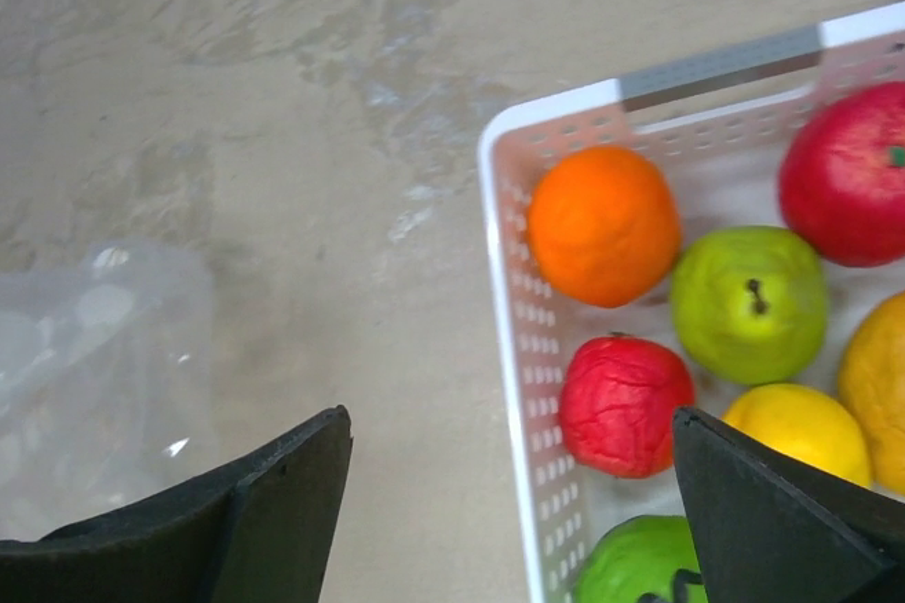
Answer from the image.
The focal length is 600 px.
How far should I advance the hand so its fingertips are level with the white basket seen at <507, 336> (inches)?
3.6 inches from the fingertips.
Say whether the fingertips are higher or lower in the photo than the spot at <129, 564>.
In the photo, the fingertips appear higher than the spot at <129, 564>.
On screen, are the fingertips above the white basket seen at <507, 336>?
No.
